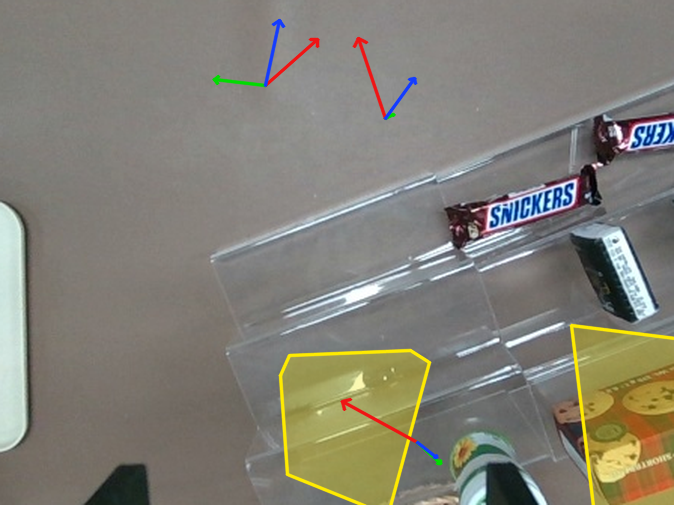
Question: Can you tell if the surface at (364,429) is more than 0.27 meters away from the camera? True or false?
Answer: true

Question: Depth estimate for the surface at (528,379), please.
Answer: 0.469 meters

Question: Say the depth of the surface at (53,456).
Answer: 0.622 meters

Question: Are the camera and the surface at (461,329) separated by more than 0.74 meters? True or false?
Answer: false

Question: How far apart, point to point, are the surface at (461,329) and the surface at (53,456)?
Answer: 0.438 meters

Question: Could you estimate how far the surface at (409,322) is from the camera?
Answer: 0.516 meters

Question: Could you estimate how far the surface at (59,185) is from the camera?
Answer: 0.594 meters

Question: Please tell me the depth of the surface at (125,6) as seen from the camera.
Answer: 0.573 meters

